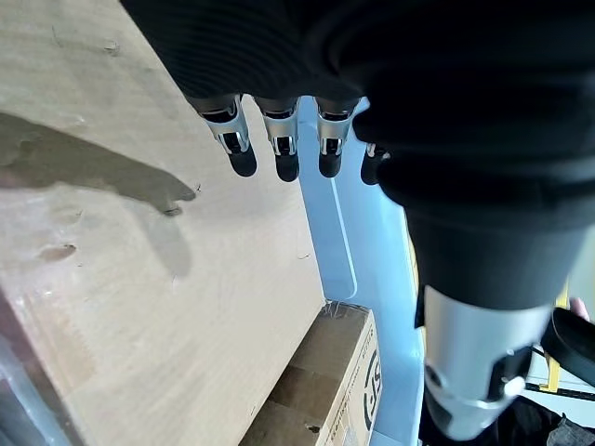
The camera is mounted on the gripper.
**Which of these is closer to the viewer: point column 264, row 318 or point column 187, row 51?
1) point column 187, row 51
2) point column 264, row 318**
1

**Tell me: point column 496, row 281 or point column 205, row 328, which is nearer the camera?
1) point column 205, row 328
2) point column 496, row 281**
2

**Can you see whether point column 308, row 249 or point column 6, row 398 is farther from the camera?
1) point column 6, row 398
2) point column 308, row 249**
2

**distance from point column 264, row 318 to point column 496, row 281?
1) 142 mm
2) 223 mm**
2

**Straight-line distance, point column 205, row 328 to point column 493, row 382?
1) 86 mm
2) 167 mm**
2

